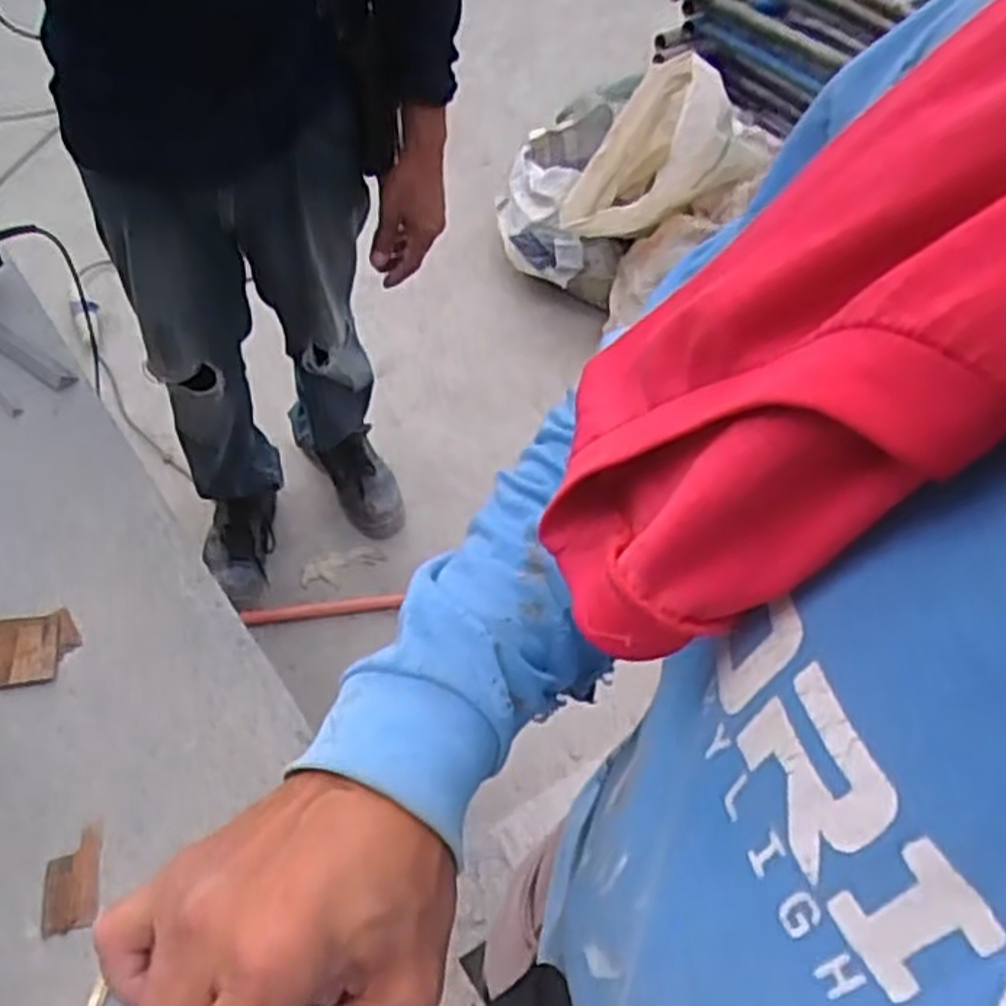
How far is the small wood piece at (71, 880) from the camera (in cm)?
78.2
